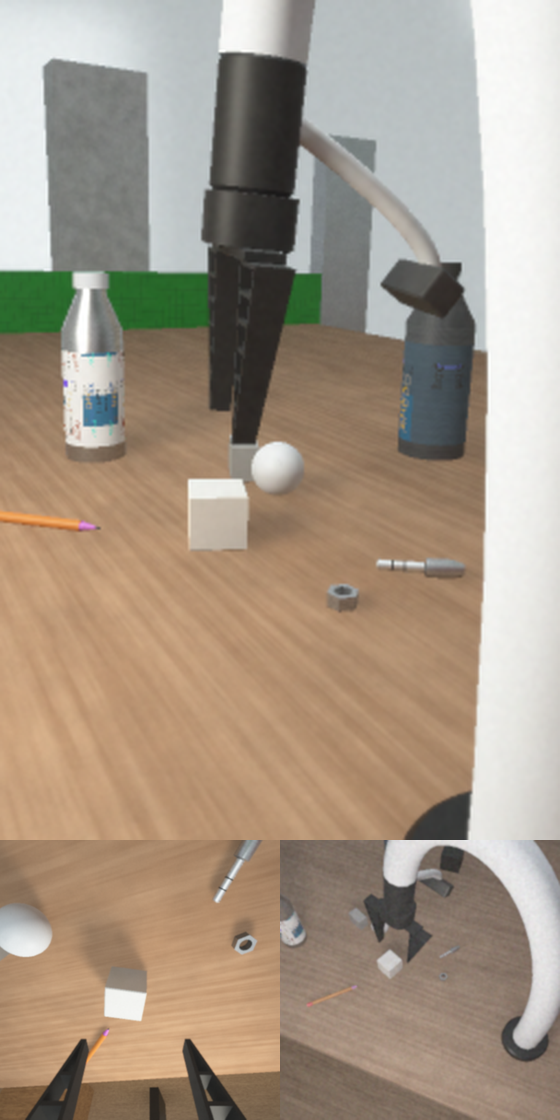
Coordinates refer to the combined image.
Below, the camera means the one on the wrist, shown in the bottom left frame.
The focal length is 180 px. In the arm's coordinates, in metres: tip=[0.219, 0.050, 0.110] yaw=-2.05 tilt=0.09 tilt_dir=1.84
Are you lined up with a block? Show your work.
Block: pixel (125, 993)
Going straight down, the gripper lands at: (138, 1001)
Error right in the picture ≈ -0.012 m
Error up in the picture ≈ 0.010 m
Picture right, in the arm's axes = (cos(yaw), sin(yaw)) = (cos(-2.05), sin(-2.05)) = (-0.461, -0.887)
Picture up, in the arm's axes = (-sin(yaw), cos(yaw)) = (0.887, -0.461)
Move = error right × picture right + error up × picture up = -0.012 × (-0.461, -0.887) + 0.010 × (0.887, -0.461) = (0.014, 0.006) m
Goal = tip + move = (0.219, 0.050) + (0.014, 0.006) = (0.233, 0.056) m
Length of the move = √(0.014² + 0.006²) = 0.015 m
Lined up (within 0.02 m)? 0.015 < 0.02, so yes
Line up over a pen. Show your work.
Pen: pixel (97, 1044)
Going straight down, the gripper lands at: (138, 1001)
Error right in the picture ≈ -0.060 m
Error up in the picture ≈ -0.116 m
Picture right, in the arm's axes = (cos(yaw), sin(yaw)) = (cos(-2.05), sin(-2.05)) = (-0.461, -0.887)
Picture up, in the arm's axes = (-sin(yaw), cos(yaw)) = (0.887, -0.461)
Move = error right × picture right + error up × picture up = -0.060 × (-0.461, -0.887) + (-0.116) × (0.887, -0.461) = (-0.075, 0.107) m
Goal = tip + move = (0.219, 0.050) + (-0.075, 0.107) = (0.144, 0.157) m
Length of the move = √((-0.075)² + 0.107²) = 0.131 m
Already lined up (within 0.02 m)? 0.131 ≥ 0.02, so no
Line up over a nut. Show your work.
Nut: pixel (246, 946)
Going straight down, the gripper lands at: (138, 1001)
Error right in the picture ≈ 0.096 m
Error up in the picture ≈ 0.042 m
Picture right, in the arm's axes = (cos(yaw), sin(yaw)) = (cos(-2.05), sin(-2.05)) = (-0.461, -0.887)
Picture up, in the arm's axes = (-sin(yaw), cos(yaw)) = (0.887, -0.461)
Move = error right × picture right + error up × picture up = 0.096 × (-0.461, -0.887) + 0.042 × (0.887, -0.461) = (-0.007, -0.105) m
Goal = tip + move = (0.219, 0.050) + (-0.007, -0.105) = (0.212, -0.055) m
Length of the move = √((-0.007)² + (-0.105)²) = 0.105 m
Already lined up (within 0.02 m)? 0.105 ≥ 0.02, so no
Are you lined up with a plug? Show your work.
Plug: pixel (241, 855)
Going straight down, the gripper lands at: (138, 1001)
Error right in the picture ≈ 0.067 m
Error up in the picture ≈ 0.110 m
Picture right, in the arm's axes = (cos(yaw), sin(yaw)) = (cos(-2.05), sin(-2.05)) = (-0.461, -0.887)
Picture up, in the arm's axes = (-sin(yaw), cos(yaw)) = (0.887, -0.461)
Move = error right × picture right + error up × picture up = 0.067 × (-0.461, -0.887) + 0.110 × (0.887, -0.461) = (0.067, -0.110) m
Goal = tip + move = (0.219, 0.050) + (0.067, -0.110) = (0.286, -0.060) m
Length of the move = √(0.067² + (-0.110)²) = 0.129 m
Lined up (within 0.02 m)? 0.129 ≥ 0.02, so no
